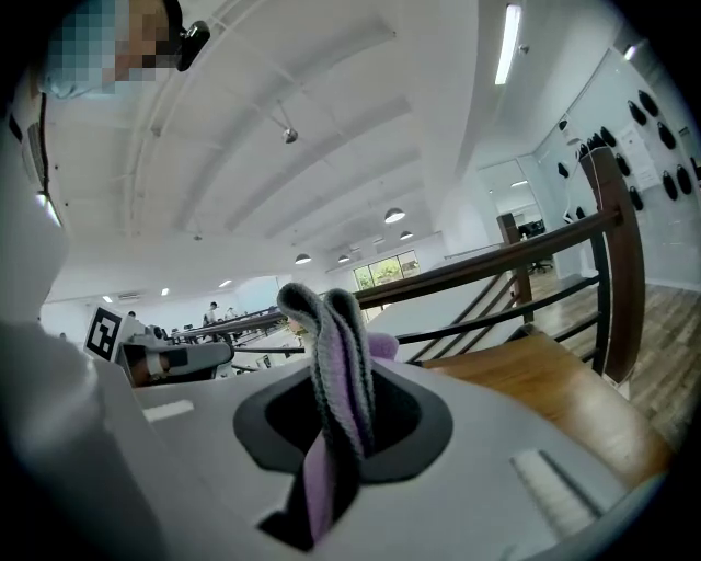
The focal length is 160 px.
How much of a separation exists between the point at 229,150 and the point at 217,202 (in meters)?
1.63

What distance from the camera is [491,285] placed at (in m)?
1.65

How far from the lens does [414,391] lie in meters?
0.06

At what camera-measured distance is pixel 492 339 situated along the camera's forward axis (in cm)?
153.3

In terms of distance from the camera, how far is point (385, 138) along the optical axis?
9.692 ft

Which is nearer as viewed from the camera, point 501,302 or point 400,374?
point 400,374

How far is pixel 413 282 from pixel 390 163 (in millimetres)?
4340

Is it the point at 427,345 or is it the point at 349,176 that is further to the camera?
the point at 349,176

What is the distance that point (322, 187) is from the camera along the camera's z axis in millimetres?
4190

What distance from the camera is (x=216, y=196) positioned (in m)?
3.16

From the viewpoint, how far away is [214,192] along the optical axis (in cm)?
300.8

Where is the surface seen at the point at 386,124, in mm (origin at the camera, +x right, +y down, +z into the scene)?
(746, -3091, 2597)

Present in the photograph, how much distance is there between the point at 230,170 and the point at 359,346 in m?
4.24

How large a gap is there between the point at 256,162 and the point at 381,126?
2.66m

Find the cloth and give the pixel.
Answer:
(336,374)

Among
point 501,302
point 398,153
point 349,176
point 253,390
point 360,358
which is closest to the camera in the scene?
point 253,390

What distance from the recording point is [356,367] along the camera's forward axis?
0.08 m

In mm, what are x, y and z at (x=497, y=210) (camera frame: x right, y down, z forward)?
(2707, -1221, 2304)
